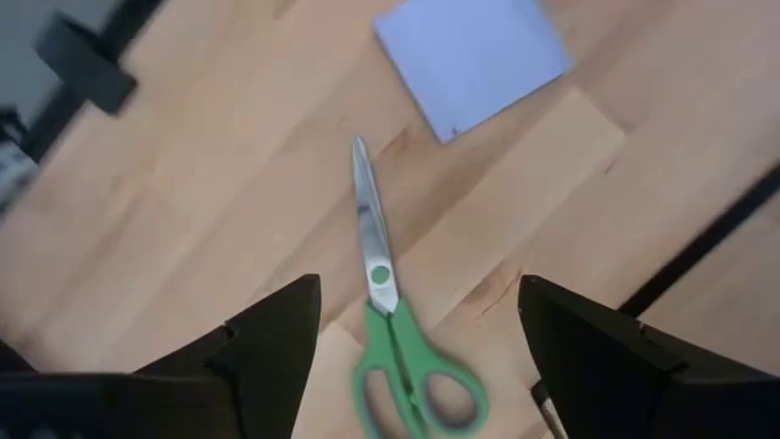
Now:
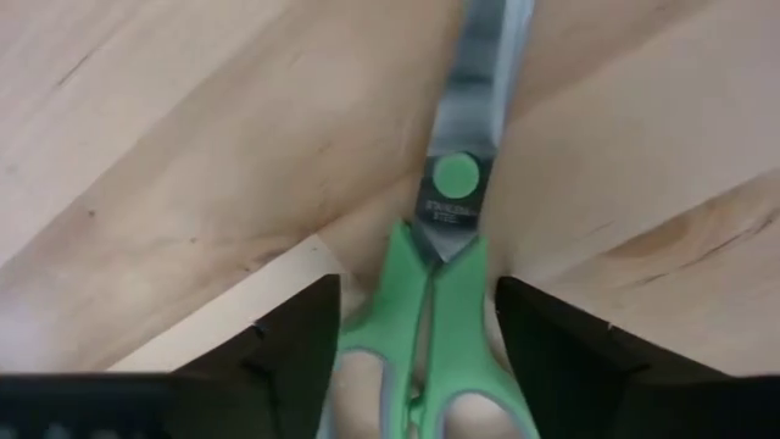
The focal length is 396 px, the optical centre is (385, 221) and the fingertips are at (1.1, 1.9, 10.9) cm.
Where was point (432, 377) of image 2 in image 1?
[410, 373]
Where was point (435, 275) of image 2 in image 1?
[388, 318]
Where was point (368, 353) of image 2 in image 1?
[376, 370]
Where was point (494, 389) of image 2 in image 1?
[445, 368]
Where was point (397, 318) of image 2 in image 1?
[381, 346]
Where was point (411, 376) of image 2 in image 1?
[402, 378]
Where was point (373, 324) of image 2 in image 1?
[371, 353]
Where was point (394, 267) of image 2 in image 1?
[369, 326]
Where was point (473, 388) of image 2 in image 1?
[433, 370]
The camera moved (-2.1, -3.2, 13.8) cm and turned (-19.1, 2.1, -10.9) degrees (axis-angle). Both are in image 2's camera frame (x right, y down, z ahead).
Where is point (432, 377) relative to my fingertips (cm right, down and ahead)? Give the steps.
Match in image 1: (410, 373)
Lens distortion: small
Corrected for the turn = (410, 373) rotated by (19.1, -2.1, 10.9) degrees = (379, 235)
Parallax in y = 235 − 377 = -142 px
Pixels from centre = 235 − 221 = 14 px
Depth = (focal length × move down − pixels from centre × move ahead) ÷ parallax = (396 × (-3.2) − 14 × 13.8) ÷ (-142) = (-1267.2 − 193.2) ÷ (-142) = -1460.4 ÷ (-142) = 10.3 cm
Right of the camera = (x − centre x) × depth ÷ focal length = (432 − 385) × 10.3 ÷ 396 = 1.2 cm
Down from the camera = (y − centre y) × depth ÷ focal length = (377 − 221) × 10.3 ÷ 396 = 4.1 cm
Offset = (right, down, depth) − fingertips = (1.2, 4.1, 10.3) − (1.1, 1.9, 10.9) = (0.1, 2.2, -0.6) cm
Between the fingers? no
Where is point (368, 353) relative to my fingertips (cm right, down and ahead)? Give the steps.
Match in image 1: (376, 370)
Lens distortion: small
Corrected for the turn = (376, 370) rotated by (19.1, -2.1, 10.9) degrees = (348, 227)
Parallax in y = 227 − 353 = -126 px
Pixels from centre = 227 − 221 = 6 px
Depth = (focal length × move down − pixels from centre × move ahead) ÷ parallax = (396 × (-3.2) − 6 × 13.8) ÷ (-126) = (-1267.2 − 82.8) ÷ (-126) = -1350 ÷ (-126) = 10.7 cm
Right of the camera = (x − centre x) × depth ÷ focal length = (368 − 385) × 10.7 ÷ 396 = -0.5 cm
Down from the camera = (y − centre y) × depth ÷ focal length = (353 − 221) × 10.7 ÷ 396 = 3.6 cm
Offset = (right, down, depth) − fingertips = (-0.5, 3.6, 10.7) − (1.1, 1.9, 10.9) = (-1.6, 1.7, -0.2) cm
Between the fingers? maybe
